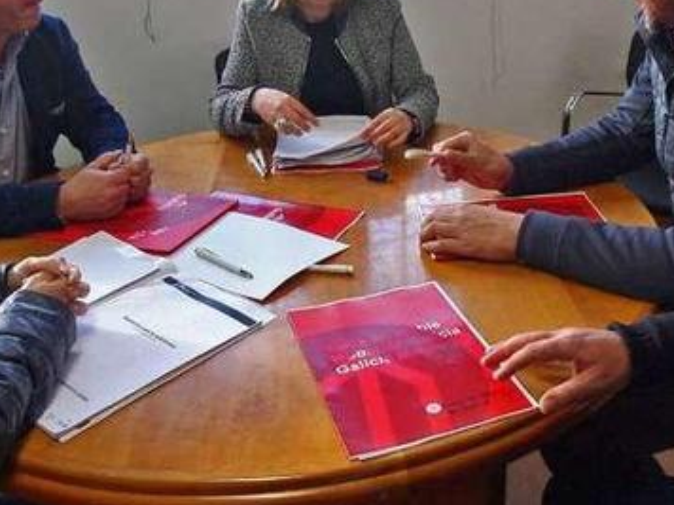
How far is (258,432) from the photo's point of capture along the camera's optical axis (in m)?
0.82

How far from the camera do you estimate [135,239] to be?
4.19ft

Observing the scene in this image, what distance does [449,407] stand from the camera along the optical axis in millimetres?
842

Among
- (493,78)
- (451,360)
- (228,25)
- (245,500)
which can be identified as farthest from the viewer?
(493,78)

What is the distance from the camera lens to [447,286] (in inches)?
43.3

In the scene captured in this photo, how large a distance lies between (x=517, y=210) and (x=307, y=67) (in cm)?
88

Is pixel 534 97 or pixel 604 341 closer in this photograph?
pixel 604 341

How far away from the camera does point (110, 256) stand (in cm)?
121

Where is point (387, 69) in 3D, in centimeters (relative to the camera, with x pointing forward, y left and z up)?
(206, -13, 49)

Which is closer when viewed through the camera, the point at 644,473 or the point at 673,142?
the point at 644,473

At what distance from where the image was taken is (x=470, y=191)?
147cm

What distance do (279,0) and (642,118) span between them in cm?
97

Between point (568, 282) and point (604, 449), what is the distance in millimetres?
238

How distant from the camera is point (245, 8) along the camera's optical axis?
204cm

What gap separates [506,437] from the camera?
32.1 inches

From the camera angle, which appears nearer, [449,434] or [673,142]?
[449,434]

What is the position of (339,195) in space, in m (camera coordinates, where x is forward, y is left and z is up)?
(1.46, -0.01, 0.11)

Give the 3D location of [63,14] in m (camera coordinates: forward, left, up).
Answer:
(2.31, 0.81, 0.71)

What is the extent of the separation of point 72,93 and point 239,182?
54 centimetres

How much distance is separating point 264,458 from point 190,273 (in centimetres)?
43

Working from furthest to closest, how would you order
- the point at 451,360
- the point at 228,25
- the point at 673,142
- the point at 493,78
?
the point at 493,78 → the point at 228,25 → the point at 673,142 → the point at 451,360

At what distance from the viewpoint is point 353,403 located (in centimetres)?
86

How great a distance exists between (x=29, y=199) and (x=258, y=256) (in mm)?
449
